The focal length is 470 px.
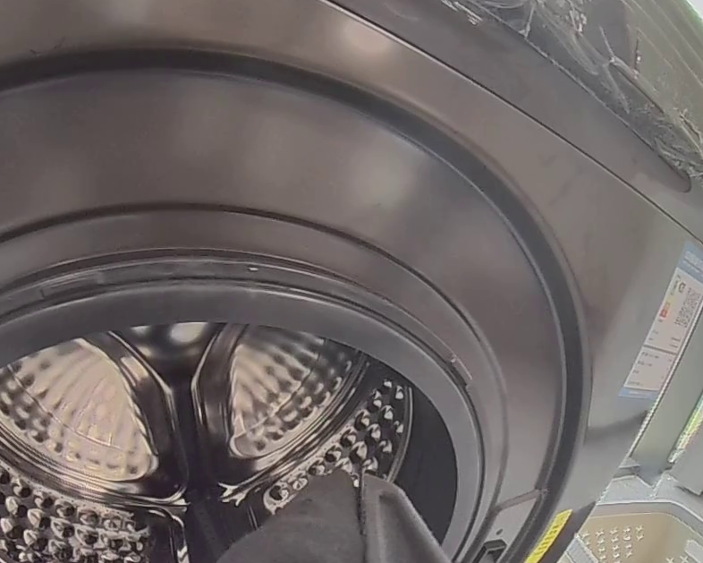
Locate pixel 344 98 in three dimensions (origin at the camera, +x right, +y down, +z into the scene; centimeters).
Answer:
(-0.2, -6.1, 14.8)

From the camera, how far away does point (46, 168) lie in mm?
124

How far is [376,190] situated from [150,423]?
436 millimetres

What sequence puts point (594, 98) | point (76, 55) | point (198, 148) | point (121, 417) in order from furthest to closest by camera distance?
point (121, 417)
point (594, 98)
point (198, 148)
point (76, 55)

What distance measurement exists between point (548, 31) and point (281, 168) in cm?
11.7

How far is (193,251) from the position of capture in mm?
152

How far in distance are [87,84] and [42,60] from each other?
1.5 centimetres

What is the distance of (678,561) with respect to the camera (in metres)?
0.671

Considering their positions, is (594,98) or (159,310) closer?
(159,310)

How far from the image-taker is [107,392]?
0.454 meters

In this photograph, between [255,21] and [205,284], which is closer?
[255,21]

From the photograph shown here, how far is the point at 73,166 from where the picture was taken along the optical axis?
12.7 cm

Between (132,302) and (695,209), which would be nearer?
(132,302)

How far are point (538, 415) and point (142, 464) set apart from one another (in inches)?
17.55

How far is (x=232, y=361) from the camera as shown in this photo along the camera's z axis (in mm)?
498

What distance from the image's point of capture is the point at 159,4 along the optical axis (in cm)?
11.3

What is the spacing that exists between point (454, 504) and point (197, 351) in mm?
313

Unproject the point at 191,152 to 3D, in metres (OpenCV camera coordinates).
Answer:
(-0.051, -0.041, 0.140)

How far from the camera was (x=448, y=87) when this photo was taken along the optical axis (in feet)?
0.509

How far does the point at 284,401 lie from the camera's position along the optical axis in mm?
555

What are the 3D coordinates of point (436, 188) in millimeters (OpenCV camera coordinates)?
(33, -36, 177)

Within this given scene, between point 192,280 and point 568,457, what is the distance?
0.854 feet

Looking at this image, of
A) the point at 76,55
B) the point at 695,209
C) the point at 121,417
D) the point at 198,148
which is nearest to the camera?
the point at 76,55
